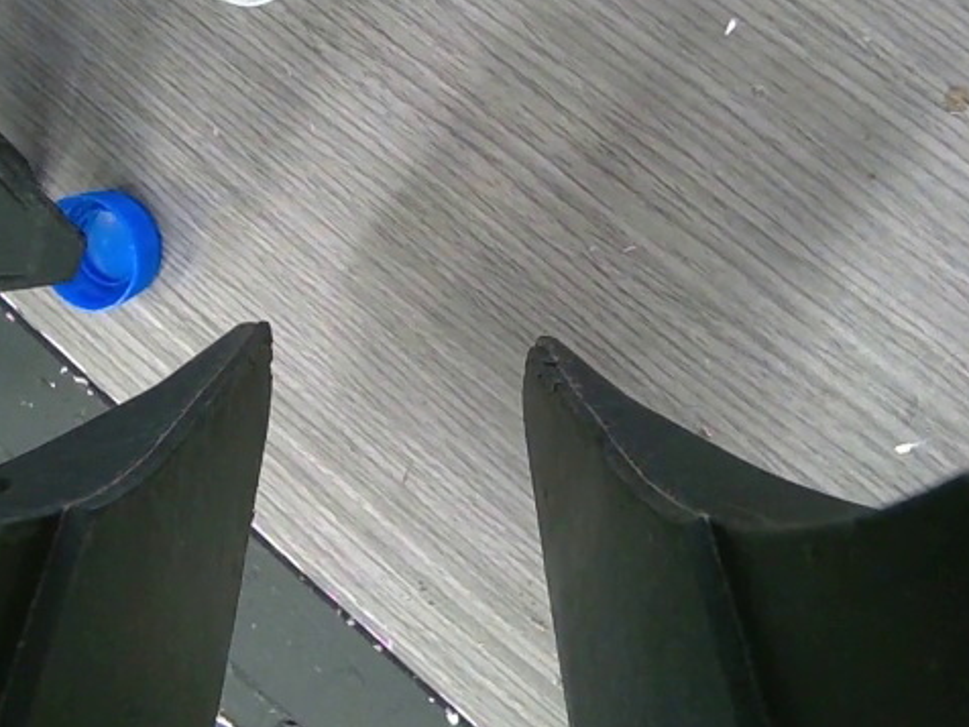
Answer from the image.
**Is the arm lined up on the dark blue bottle cap, give or take 1.8 in?
A. No
B. Yes**
A.

